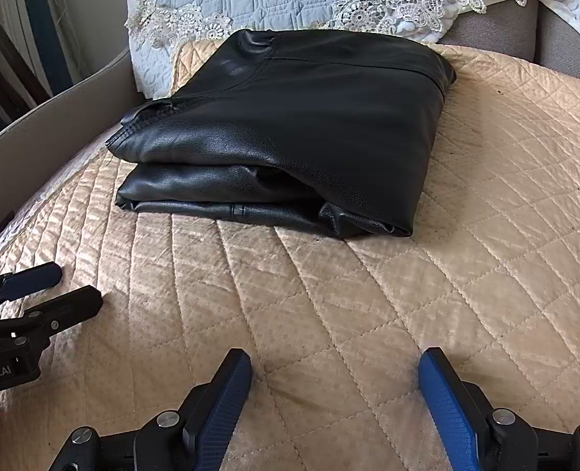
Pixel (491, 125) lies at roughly 221mm from the camera.
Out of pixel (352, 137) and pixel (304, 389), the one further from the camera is pixel (352, 137).
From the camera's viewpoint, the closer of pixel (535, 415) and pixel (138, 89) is pixel (535, 415).
